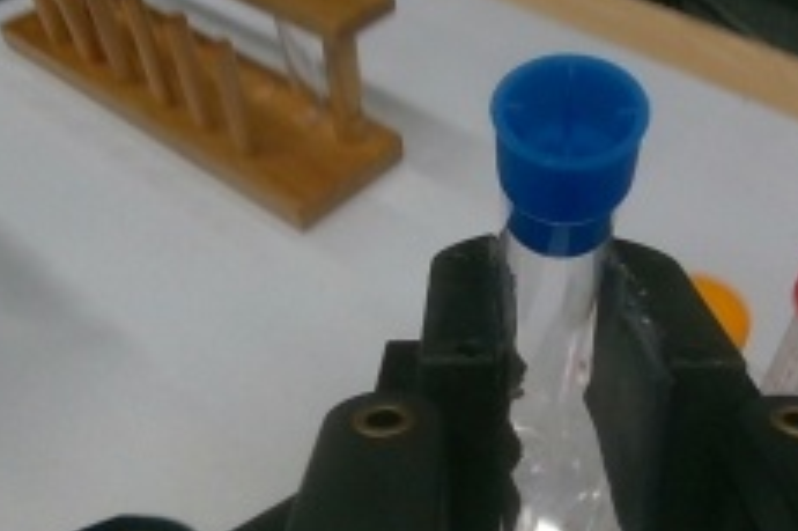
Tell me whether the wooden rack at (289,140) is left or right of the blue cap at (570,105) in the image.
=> Left
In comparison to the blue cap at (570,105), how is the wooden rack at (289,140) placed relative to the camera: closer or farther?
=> Farther
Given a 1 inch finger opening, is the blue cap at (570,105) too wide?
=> Nope
